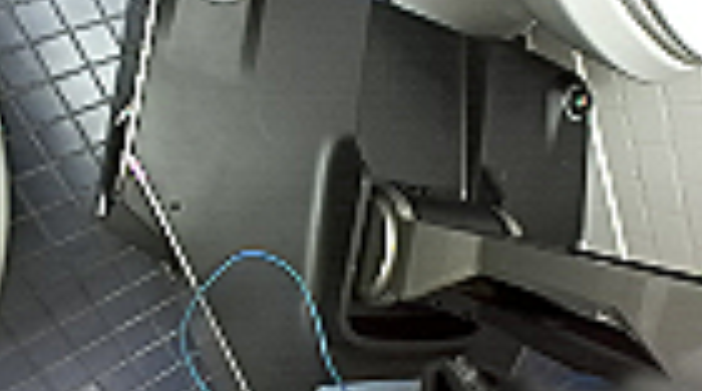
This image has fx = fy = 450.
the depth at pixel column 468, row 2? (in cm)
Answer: Approx. 76.7 cm
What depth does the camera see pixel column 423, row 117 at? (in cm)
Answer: Approx. 61.6 cm
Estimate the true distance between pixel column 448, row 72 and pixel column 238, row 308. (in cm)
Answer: Approx. 43.0 cm
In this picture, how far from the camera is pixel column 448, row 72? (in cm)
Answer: Approx. 64.5 cm
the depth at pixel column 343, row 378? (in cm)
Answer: Approx. 50.9 cm
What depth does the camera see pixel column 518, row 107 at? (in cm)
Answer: Approx. 64.5 cm
